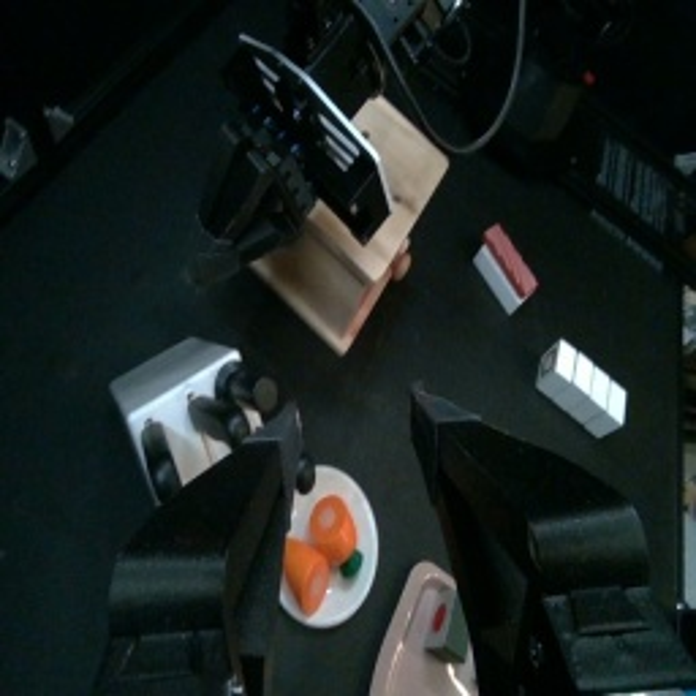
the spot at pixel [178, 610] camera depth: 6.8 centimetres.
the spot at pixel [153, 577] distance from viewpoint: 6.9 centimetres.
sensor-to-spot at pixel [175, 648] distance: 6.8 centimetres.
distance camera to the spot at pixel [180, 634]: 6.9 centimetres.
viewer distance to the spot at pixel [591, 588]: 7.2 centimetres.
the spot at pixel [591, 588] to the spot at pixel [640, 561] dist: 0.9 centimetres.
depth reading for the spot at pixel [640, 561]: 7.2 centimetres.
